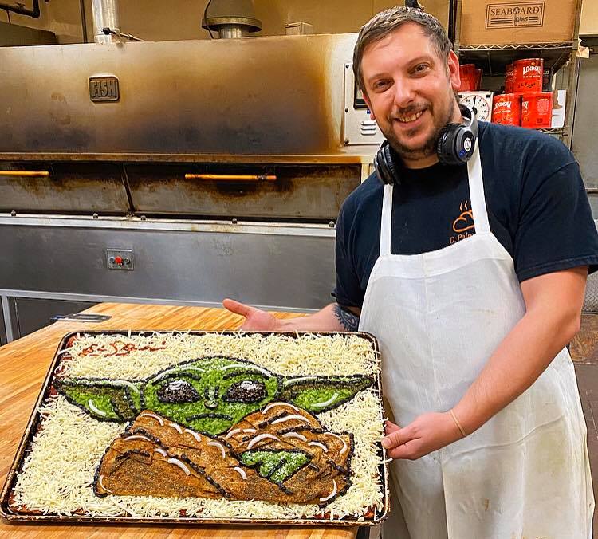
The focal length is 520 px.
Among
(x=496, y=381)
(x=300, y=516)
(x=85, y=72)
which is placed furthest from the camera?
(x=85, y=72)

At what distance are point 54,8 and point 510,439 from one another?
501cm

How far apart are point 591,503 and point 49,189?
321 cm

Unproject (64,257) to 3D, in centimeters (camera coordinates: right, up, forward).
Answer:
(-147, 8, 328)

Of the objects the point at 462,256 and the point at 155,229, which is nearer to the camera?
the point at 462,256

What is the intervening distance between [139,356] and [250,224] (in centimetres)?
175

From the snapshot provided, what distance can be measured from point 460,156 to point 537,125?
2036 millimetres

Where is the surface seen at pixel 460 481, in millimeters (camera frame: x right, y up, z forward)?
(411, -539, 1330)

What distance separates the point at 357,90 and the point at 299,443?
2.09 meters

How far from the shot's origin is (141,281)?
127 inches

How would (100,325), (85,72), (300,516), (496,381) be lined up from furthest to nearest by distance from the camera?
(85,72), (100,325), (496,381), (300,516)

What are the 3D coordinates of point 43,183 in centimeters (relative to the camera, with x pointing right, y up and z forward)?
(-160, 54, 328)

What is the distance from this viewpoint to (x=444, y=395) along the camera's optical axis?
131 centimetres

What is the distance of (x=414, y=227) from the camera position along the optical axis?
1.34m

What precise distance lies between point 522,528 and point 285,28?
3.84m

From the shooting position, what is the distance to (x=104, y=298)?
3.29 meters

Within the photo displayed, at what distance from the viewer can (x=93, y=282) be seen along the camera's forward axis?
3283 millimetres

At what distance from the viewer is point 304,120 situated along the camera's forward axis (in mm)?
2766

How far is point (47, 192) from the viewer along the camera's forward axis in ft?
10.8

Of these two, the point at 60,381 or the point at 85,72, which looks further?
the point at 85,72

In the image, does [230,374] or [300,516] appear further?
[230,374]

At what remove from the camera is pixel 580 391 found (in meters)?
3.37

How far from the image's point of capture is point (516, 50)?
114 inches
